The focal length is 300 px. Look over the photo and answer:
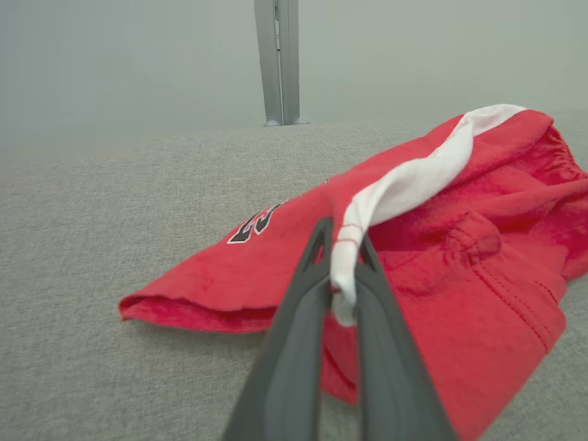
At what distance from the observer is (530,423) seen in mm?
118

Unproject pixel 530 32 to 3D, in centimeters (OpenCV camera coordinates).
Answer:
(52.7, -42.2, 58.3)

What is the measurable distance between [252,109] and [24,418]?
591 millimetres

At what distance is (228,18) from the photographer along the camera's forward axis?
51.7 centimetres

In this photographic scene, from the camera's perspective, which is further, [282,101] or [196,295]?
[282,101]

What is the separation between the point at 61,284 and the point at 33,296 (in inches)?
0.56

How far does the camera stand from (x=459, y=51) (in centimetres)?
59.4

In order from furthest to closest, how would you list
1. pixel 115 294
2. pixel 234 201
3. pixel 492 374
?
pixel 234 201, pixel 115 294, pixel 492 374

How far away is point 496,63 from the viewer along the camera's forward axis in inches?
24.46

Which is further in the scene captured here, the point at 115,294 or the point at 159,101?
the point at 159,101

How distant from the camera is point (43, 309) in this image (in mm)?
172

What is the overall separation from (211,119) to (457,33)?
0.541 m

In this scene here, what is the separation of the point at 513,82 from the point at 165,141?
793mm

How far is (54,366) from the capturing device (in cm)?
14.9

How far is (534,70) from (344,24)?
0.503 meters

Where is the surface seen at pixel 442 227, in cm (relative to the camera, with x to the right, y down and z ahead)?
(7.2, 0.3, 13.8)

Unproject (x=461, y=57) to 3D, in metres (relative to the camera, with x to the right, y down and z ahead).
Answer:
(0.368, -0.360, 0.605)

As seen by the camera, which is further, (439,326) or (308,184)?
(308,184)

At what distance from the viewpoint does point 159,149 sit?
12.29 inches

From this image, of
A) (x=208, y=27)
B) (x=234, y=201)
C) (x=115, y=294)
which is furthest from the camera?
(x=208, y=27)

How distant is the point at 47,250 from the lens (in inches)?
8.03

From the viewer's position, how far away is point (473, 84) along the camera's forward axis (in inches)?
25.59

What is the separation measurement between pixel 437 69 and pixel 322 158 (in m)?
0.523
